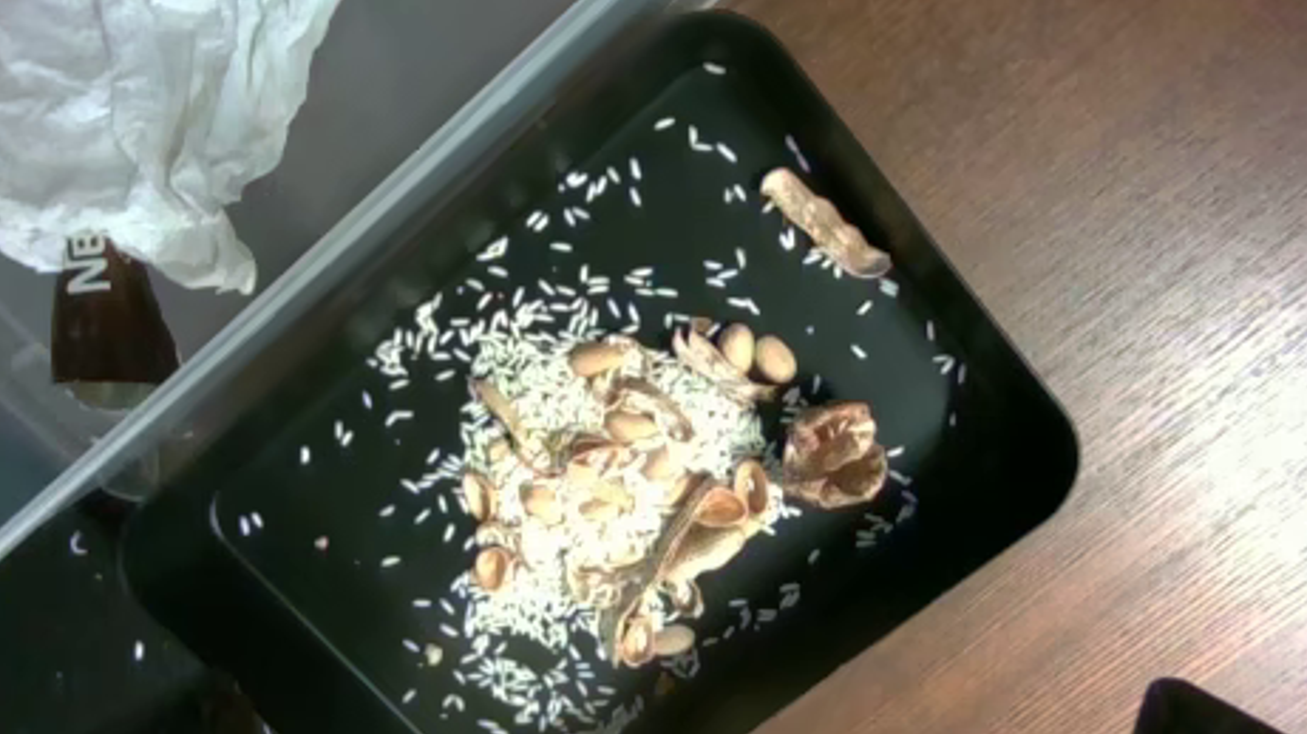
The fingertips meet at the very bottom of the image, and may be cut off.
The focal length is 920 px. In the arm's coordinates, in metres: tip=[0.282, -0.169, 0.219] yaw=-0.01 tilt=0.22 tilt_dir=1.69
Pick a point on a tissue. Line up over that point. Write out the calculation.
Tissue: at (89, 9)
Where the gripper would land: (705, 349)
Offset right in the image ≈ -0.162 m
Offset up in the image ≈ 0.099 m
Image right, in the arm's axes = (cos(yaw), sin(yaw)) = (cos(-0.01), sin(-0.01)) = (1.000, -0.010)
Image up, in the arm's axes = (-sin(yaw), cos(yaw)) = (0.010, 1.000)
Move = offset right × image right + offset up × image up = -0.162 × (1.000, -0.010) + 0.099 × (0.010, 1.000) = (-0.161, 0.101) m
Target = tip + move = (0.282, -0.169) + (-0.161, 0.101) = (0.121, -0.068) m
Length of the move = √((-0.161)² + 0.101²) = 0.190 m
Lined up before moving (within 0.02 m)? 0.190 ≥ 0.02, so no
